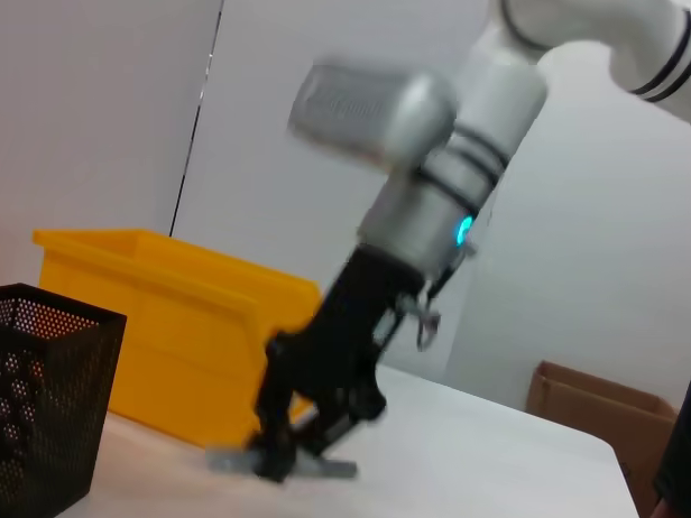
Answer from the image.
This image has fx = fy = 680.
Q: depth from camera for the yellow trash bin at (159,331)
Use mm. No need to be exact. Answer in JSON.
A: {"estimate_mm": 494}
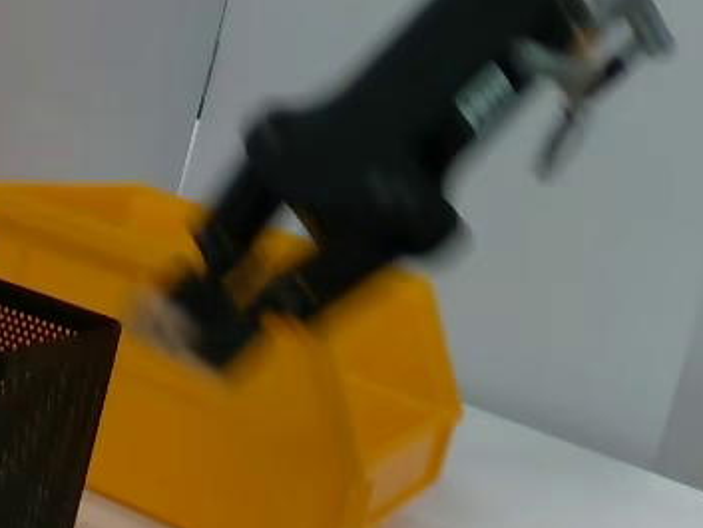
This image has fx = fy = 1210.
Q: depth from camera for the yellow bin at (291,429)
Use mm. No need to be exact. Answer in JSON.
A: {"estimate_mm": 502}
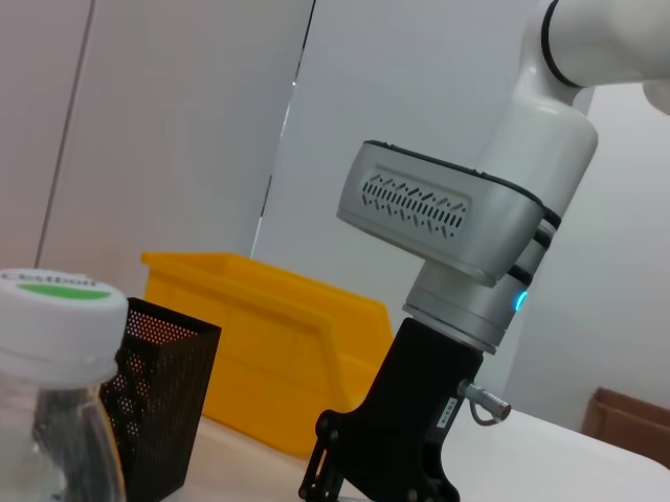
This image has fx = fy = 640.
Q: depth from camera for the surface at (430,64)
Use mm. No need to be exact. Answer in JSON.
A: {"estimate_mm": 869}
